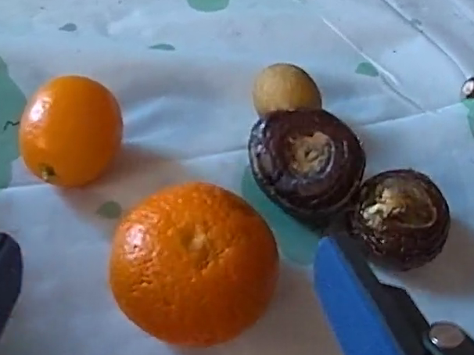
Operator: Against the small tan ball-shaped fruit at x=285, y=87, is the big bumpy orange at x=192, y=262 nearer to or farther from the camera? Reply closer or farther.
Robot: closer
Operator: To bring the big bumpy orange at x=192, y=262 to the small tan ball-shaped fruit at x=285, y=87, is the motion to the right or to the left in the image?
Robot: right
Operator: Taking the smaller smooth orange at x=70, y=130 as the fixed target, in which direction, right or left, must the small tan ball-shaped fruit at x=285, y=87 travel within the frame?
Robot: left
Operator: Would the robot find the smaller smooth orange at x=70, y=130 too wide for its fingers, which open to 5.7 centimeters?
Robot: No
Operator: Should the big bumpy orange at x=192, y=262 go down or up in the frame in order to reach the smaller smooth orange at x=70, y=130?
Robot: up
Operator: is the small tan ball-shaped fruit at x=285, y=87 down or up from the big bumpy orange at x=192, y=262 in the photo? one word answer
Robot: up
